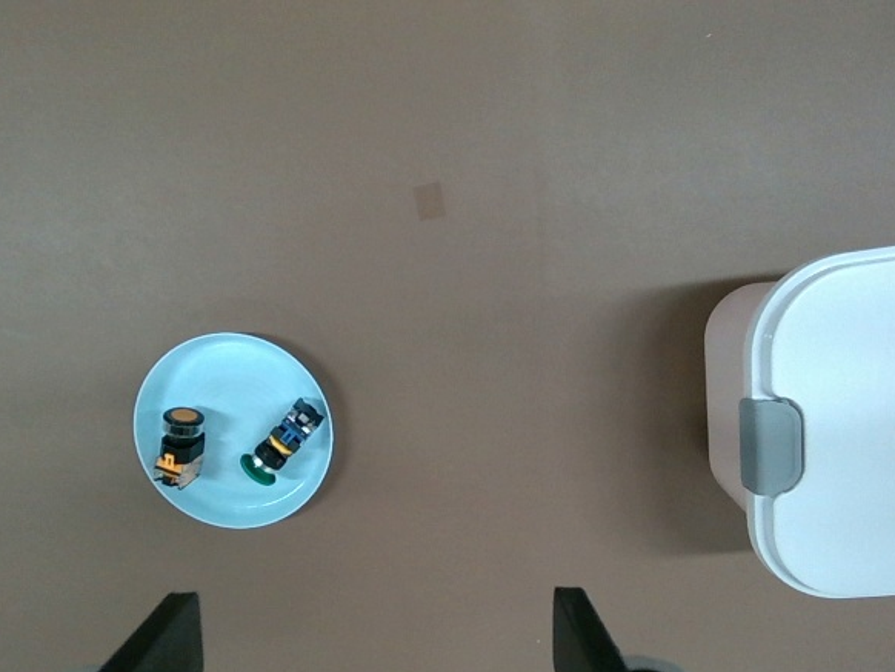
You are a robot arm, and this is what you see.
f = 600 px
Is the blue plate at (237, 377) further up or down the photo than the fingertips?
up

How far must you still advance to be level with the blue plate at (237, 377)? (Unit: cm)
39 cm

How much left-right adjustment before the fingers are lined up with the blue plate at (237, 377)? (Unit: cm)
left by 16 cm

